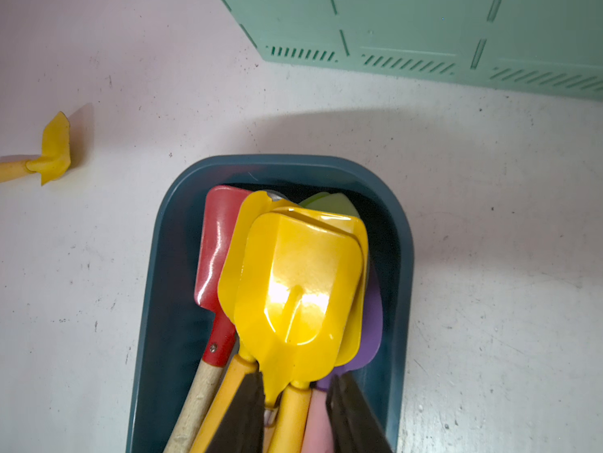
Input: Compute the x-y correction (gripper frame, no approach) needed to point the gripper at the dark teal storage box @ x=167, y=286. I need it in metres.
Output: 0.101 metres left / 0.033 metres down.
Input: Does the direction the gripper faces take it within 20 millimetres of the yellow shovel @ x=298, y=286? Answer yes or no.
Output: Yes.
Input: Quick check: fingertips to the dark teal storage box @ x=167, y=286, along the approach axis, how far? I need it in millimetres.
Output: 100 millimetres.
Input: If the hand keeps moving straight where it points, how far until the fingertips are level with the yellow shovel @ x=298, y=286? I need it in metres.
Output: 0.065 metres.
